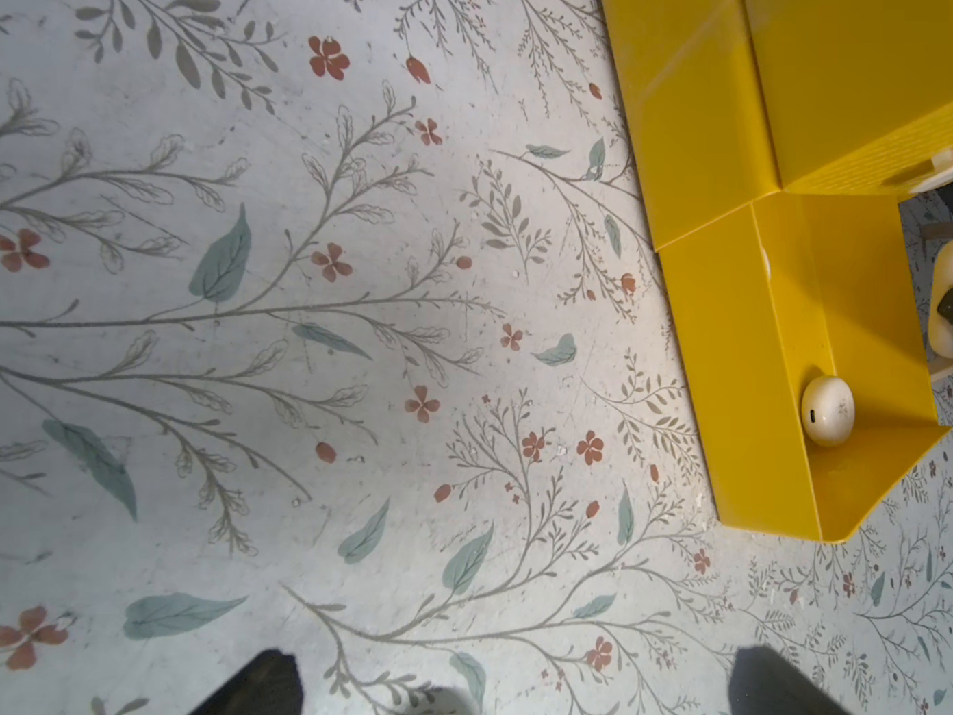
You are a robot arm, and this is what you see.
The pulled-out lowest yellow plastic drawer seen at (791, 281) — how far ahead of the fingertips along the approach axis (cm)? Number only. 28.7
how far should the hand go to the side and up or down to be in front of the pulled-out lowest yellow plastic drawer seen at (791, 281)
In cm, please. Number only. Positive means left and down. (-21.2, -1.3)
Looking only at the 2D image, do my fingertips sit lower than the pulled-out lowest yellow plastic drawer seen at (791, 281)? yes
